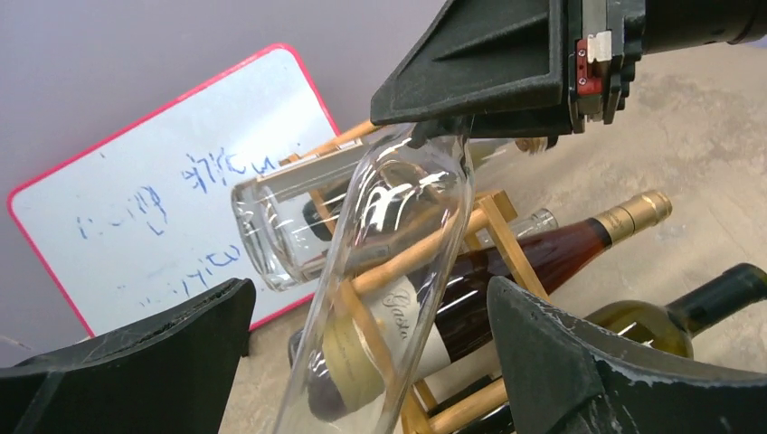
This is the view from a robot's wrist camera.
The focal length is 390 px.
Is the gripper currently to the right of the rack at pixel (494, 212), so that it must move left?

Nope

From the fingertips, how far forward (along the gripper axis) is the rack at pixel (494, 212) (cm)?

Looks like 8.4 centimeters.

